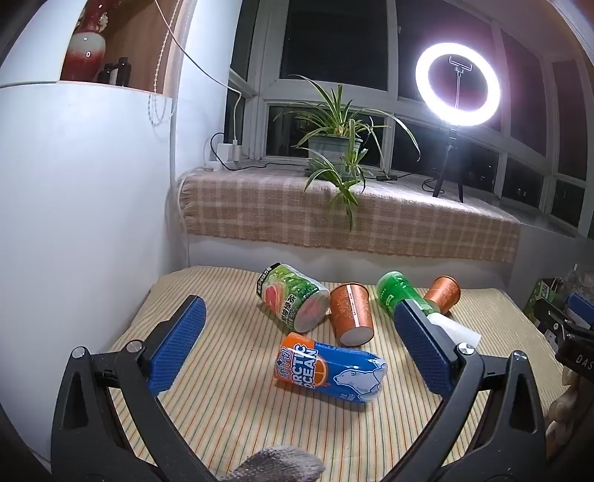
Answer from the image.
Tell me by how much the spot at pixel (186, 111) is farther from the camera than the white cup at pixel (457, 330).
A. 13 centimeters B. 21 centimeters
B

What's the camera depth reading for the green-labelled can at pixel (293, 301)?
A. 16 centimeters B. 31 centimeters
B

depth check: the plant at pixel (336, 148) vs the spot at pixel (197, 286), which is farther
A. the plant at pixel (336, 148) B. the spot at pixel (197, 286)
A

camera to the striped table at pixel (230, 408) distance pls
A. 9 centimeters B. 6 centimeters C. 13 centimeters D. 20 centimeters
D

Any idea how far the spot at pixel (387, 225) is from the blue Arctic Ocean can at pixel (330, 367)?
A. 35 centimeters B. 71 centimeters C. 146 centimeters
A

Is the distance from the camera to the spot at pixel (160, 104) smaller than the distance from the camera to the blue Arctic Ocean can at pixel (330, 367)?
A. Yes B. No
B

